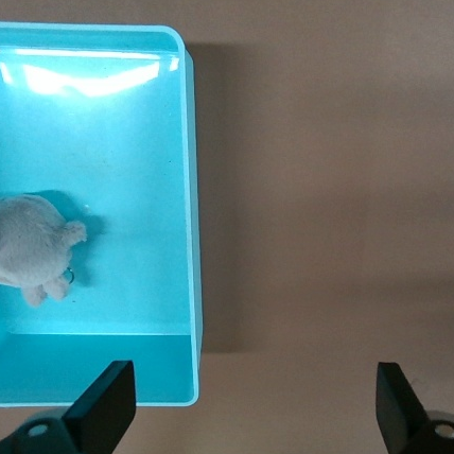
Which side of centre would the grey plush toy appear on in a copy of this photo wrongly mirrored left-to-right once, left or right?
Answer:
Right
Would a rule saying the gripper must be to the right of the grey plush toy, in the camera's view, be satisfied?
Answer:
Yes
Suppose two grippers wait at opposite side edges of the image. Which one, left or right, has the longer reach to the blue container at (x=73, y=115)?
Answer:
Right
